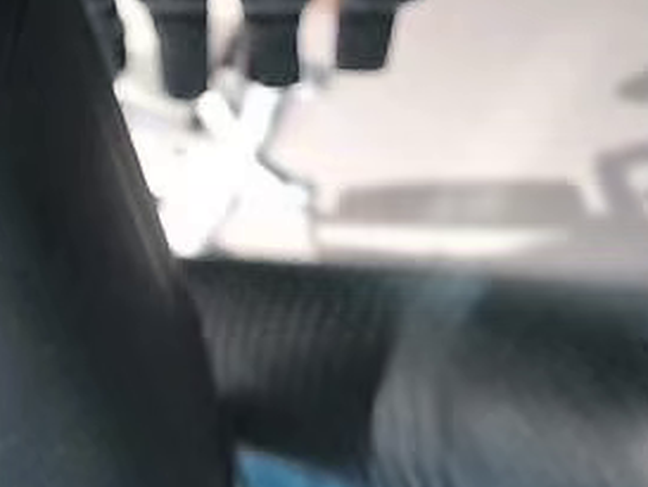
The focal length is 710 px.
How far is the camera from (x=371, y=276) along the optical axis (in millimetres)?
133

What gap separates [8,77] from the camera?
0.059m

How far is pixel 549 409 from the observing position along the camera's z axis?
0.123 metres

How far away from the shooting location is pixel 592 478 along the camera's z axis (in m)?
0.102

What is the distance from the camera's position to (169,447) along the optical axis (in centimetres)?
8.7

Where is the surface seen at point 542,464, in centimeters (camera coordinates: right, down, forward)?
(3.2, 3.3, 12.2)

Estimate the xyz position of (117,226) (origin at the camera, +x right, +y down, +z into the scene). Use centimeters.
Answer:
(-2.2, -0.2, 7.4)

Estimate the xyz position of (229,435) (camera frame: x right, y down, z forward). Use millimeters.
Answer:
(-14, 28, 106)

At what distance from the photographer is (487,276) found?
127 mm

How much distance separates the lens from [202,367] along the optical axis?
93 millimetres

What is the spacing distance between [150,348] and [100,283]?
1.2 cm

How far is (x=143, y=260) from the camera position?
0.258ft

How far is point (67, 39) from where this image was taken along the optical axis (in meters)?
0.066
